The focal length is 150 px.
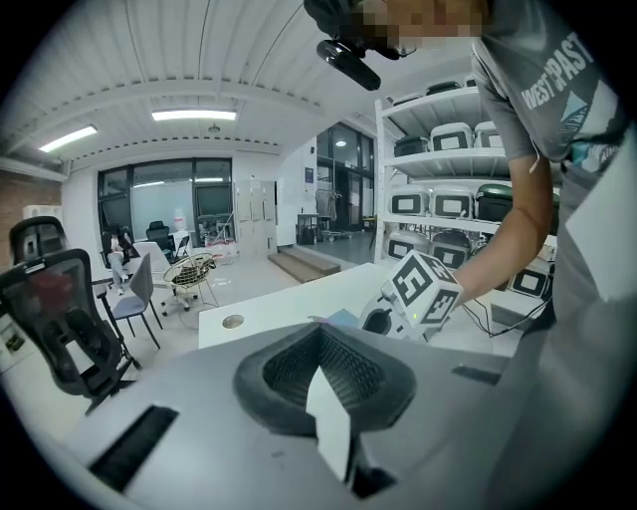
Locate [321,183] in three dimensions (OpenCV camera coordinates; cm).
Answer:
(17.3, -232.3, 488.3)

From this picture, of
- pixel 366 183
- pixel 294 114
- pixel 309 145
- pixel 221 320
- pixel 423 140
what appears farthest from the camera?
pixel 366 183

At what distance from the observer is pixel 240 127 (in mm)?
2329

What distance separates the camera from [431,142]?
0.737 meters

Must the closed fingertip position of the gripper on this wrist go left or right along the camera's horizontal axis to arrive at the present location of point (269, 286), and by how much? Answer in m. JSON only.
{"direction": "left", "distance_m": 0.733}

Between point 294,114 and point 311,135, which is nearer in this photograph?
point 294,114

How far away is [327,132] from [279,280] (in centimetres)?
550.2

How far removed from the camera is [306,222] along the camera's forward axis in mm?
4300

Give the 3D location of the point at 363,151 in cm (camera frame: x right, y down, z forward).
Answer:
(208.4, -442.8, 579.0)

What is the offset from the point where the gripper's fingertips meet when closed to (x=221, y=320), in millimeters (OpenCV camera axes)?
(-267, 134, 235)

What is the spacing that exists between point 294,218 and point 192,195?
257.6cm

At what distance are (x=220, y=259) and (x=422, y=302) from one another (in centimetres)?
377.5

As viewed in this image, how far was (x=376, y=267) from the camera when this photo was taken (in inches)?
29.50

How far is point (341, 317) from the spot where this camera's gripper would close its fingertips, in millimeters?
283

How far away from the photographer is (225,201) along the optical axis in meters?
3.311

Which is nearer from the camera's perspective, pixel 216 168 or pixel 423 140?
pixel 423 140

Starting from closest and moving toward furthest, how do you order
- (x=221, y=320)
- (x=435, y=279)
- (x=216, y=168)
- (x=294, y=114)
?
(x=435, y=279), (x=221, y=320), (x=294, y=114), (x=216, y=168)

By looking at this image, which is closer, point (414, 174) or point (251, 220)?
point (414, 174)

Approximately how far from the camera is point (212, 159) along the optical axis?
9.509 ft

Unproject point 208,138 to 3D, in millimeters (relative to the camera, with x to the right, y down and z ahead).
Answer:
(-2432, -2525, 2440)

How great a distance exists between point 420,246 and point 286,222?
3.157 m

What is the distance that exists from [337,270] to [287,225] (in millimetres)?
1905

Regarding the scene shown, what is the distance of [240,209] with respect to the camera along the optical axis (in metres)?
2.976

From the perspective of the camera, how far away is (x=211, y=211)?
10.423 feet

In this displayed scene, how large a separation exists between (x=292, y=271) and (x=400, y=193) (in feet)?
6.513

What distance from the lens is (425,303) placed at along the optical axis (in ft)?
0.469

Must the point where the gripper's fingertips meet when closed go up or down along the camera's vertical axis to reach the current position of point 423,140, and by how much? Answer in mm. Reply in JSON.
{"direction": "up", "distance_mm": 853}
